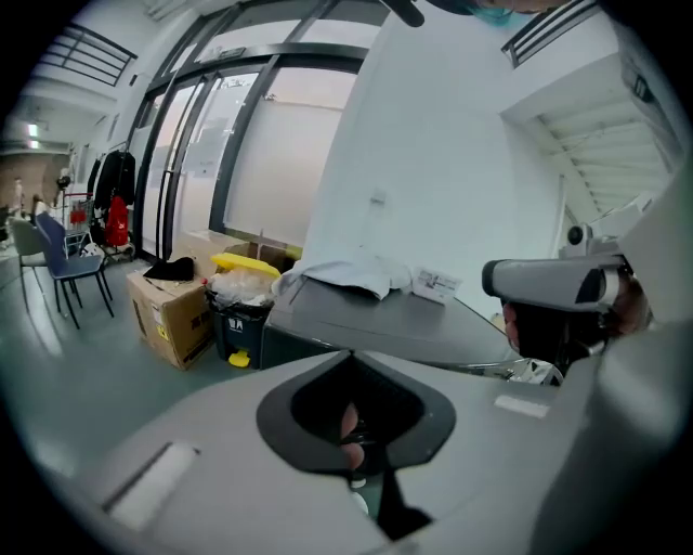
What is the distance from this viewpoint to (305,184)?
119.4 centimetres

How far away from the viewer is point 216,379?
27.40 inches

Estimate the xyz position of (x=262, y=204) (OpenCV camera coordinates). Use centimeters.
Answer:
(-72.8, -59.6, 123.0)

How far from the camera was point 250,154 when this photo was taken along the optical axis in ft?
3.61

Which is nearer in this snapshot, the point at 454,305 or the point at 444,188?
the point at 454,305

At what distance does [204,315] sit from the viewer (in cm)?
79.7

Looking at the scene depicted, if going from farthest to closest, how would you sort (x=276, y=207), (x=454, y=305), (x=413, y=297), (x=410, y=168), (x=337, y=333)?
(x=276, y=207), (x=410, y=168), (x=454, y=305), (x=413, y=297), (x=337, y=333)

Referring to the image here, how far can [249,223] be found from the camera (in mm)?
1272

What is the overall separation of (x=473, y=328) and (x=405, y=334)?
0.24 metres

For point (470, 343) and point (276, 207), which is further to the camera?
point (276, 207)

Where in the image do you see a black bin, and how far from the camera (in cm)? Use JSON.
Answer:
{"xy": [238, 321], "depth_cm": 74.6}

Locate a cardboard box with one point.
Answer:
(168, 314)

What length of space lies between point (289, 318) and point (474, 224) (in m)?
1.30

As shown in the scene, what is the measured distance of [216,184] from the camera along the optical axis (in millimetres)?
1108

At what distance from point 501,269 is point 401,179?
1.06 m

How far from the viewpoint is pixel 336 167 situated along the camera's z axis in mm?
875

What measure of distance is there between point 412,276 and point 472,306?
3.338ft

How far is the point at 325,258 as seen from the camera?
392mm

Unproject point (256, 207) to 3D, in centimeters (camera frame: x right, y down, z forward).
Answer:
(-79.2, -57.5, 123.5)
